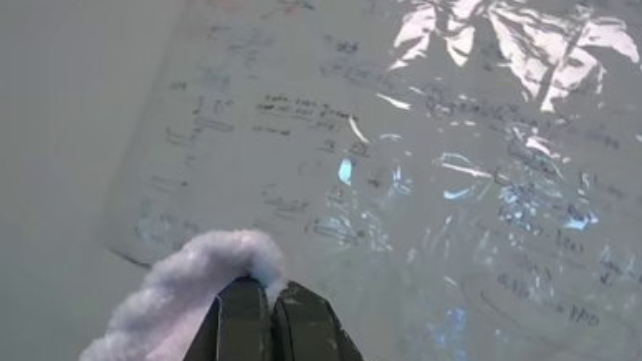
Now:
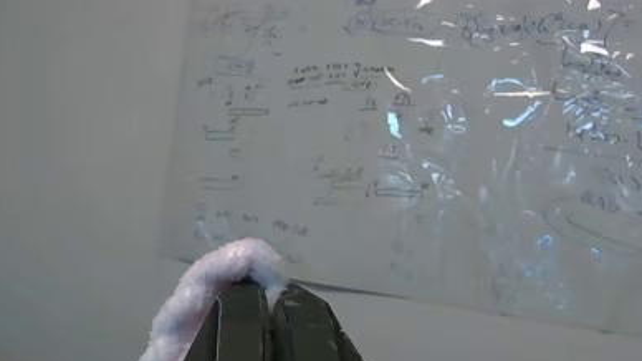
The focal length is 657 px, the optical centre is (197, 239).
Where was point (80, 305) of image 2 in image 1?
[3, 273]
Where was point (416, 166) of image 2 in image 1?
[356, 214]
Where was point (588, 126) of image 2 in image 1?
[518, 214]
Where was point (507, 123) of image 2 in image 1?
[447, 195]
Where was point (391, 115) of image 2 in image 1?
[345, 160]
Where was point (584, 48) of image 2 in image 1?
[530, 143]
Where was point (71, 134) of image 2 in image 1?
[36, 104]
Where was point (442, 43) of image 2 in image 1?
[407, 107]
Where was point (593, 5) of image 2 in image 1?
[545, 107]
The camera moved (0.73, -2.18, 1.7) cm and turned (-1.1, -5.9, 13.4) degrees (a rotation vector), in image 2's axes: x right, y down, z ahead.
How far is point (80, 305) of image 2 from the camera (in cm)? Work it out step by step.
Same point in image 1: (3, 273)
Lens distortion: small
Corrected for the turn = (3, 273) rotated by (1.1, 5.9, -13.4) degrees = (86, 295)
Shift in y = 295 - 305 = -10 px
Pixels from centre = 295 - 239 = 56 px
Depth = (focal length * move down - pixels from centre * move ahead) / shift = (657 * (-2.18) - 56 * 1.7) / (-10) = (-1432.26 - 95.2) / (-10) = -1527.46 / (-10) = 152.7 cm
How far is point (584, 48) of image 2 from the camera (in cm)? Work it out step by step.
Same point in image 1: (530, 143)
Lens distortion: small
Corrected for the turn = (530, 143) rotated by (1.1, 5.9, -13.4) degrees = (585, 37)
Shift in y = 37 - 48 = -11 px
Pixels from centre = 37 - 239 = -202 px
Depth = (focal length * move down - pixels from centre * move ahead) / shift = (657 * (-2.18) - (-202) * 1.7) / (-11) = (-1432.26 - (-343.4)) / (-11) = -1088.86 / (-11) = 99.0 cm
